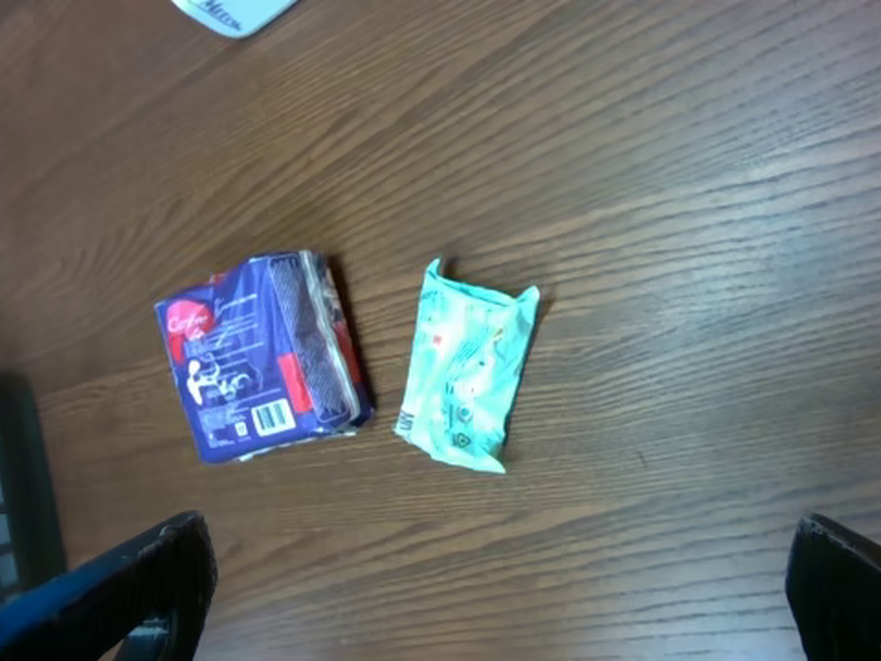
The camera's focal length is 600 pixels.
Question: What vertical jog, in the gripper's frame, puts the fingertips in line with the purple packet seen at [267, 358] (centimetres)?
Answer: down 10.4 cm

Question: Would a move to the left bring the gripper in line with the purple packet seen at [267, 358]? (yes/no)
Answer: yes

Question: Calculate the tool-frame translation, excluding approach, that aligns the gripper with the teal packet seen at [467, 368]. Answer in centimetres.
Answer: left 1.9 cm, down 9.3 cm

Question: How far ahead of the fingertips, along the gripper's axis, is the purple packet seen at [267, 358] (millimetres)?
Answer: 263 mm

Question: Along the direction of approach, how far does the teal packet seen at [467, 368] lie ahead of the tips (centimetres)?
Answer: 23.1 cm

